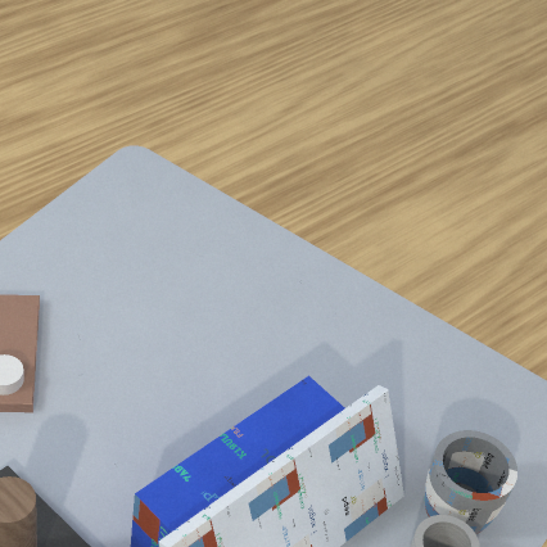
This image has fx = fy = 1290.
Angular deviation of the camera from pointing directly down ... 44°
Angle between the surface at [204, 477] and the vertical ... 90°
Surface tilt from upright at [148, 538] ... 0°
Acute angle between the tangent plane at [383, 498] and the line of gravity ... 24°
